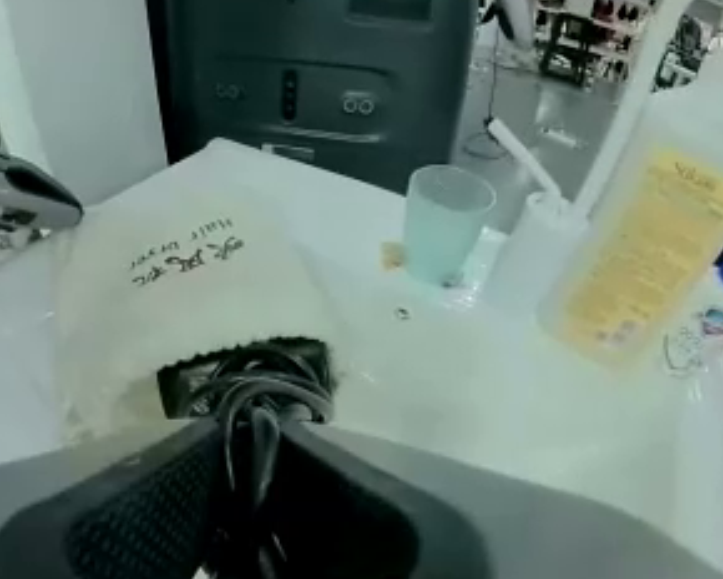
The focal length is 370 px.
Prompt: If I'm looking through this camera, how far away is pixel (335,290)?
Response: 41.7 cm.

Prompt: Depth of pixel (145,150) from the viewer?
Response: 58.9 cm.

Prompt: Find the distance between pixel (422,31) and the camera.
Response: 48.9 cm.

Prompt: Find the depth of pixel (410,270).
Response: 40.1 cm.

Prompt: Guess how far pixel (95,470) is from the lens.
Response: 6.5 cm.

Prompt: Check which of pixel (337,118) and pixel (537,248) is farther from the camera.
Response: Pixel (337,118).

